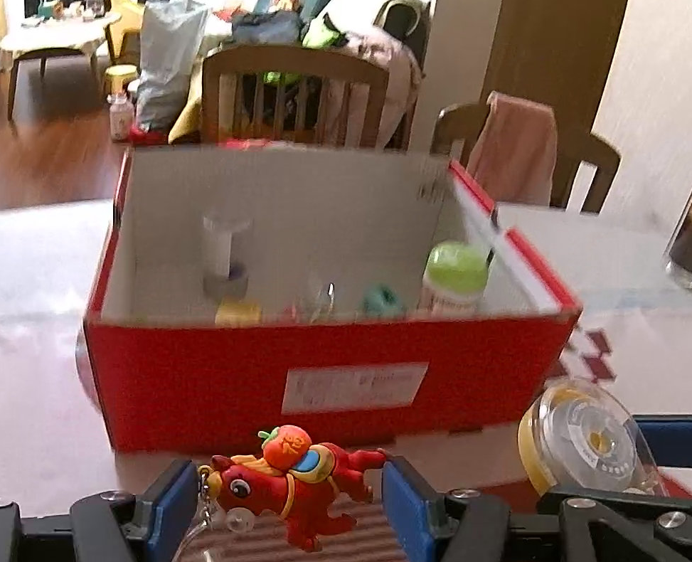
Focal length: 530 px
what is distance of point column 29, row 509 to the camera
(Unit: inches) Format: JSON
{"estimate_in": 9.5}

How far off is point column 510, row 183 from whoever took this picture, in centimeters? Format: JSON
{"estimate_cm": 106.3}

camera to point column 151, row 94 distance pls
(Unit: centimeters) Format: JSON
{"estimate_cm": 227.2}

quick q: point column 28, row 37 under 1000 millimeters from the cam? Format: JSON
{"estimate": false}

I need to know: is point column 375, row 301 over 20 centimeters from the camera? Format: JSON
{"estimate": true}

